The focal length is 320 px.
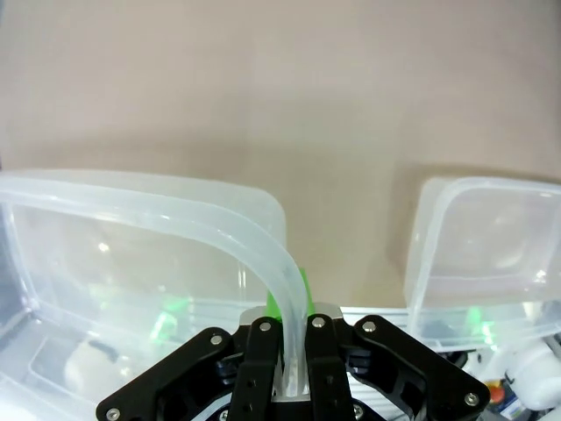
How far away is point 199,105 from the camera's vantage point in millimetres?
339

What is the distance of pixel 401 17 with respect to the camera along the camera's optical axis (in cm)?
29.0

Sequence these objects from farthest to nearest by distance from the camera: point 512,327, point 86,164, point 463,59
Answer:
point 512,327 > point 86,164 > point 463,59

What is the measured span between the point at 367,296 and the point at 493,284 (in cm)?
20.2

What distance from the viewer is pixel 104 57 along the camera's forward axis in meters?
0.320

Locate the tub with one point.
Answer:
(132,264)

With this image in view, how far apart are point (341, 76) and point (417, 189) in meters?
0.159

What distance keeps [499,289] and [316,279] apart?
0.291m

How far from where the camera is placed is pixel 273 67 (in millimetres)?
321

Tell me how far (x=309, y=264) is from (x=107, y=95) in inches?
13.24

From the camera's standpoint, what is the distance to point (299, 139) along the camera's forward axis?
34.7 centimetres

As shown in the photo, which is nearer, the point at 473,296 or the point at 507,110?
the point at 507,110

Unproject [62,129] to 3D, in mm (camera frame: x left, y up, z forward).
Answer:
(301, 120, 354)

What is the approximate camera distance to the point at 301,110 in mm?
335

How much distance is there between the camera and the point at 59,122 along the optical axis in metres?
0.351

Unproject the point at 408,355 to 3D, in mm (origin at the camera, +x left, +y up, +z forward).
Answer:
(-41, -44, 90)

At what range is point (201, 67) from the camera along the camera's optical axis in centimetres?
32.3

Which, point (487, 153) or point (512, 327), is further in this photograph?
point (512, 327)
